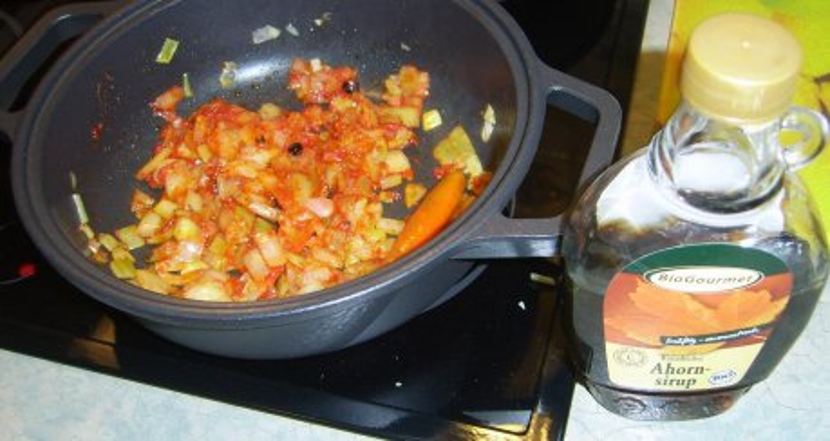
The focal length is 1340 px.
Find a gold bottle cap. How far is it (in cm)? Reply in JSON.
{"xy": [740, 67], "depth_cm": 40.5}
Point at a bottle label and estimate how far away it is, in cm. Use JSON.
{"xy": [691, 317], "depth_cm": 48.5}
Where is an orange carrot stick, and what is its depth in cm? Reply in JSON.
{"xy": [431, 214], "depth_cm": 60.9}
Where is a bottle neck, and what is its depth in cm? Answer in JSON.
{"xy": [716, 161], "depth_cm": 45.4}
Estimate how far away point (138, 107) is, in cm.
68.4
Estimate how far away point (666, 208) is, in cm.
46.3
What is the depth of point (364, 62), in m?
0.707
